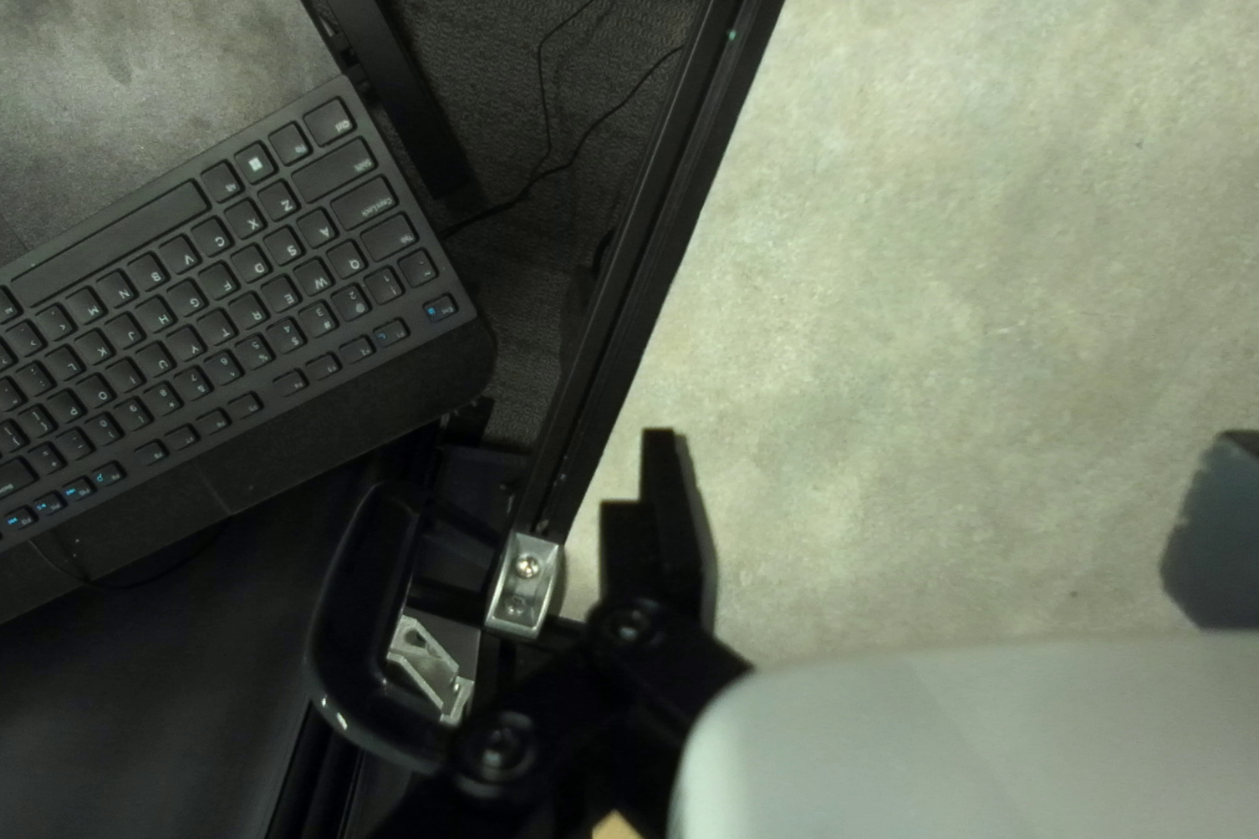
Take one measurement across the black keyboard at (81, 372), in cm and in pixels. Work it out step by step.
True size ≈ 12.6 cm
Endpoints: (19, 259), (141, 482)
Apparent size = √((141 − 19)² + (482 − 259)²) = 254 px
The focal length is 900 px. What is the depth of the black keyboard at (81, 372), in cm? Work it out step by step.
Depth = focal length × true size ÷ apparent size = 900 × 12.6 ÷ 254 = 44.6 cm
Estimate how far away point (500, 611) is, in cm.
31.1
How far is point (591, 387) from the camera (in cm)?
29.7
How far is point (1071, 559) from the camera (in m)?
0.328
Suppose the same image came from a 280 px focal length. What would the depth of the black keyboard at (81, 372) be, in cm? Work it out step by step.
Depth = focal length × true size ÷ apparent size = 280 × 12.6 ÷ 254 = 13.9 cm
